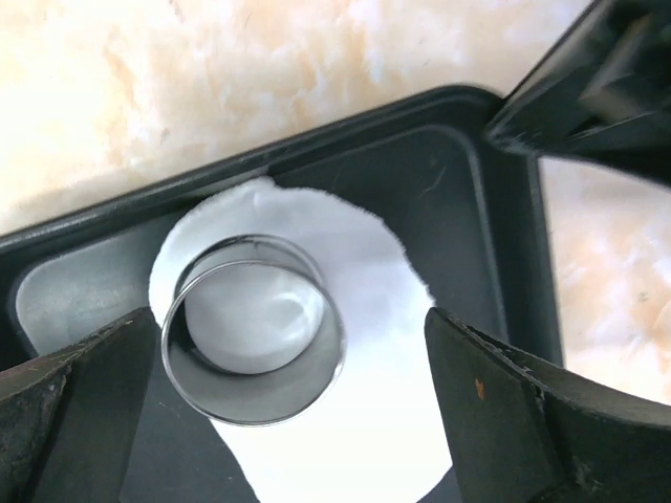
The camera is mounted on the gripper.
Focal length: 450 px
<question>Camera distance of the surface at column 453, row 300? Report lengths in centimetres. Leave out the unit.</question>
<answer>23.0</answer>
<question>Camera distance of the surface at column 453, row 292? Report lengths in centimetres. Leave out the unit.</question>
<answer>22.8</answer>
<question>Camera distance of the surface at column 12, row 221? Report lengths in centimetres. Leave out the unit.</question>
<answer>16.7</answer>
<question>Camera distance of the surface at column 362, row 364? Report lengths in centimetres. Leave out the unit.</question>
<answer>21.7</answer>
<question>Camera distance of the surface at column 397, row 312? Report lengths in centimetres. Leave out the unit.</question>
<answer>21.7</answer>
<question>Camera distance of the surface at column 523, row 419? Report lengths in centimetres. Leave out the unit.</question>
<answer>8.7</answer>
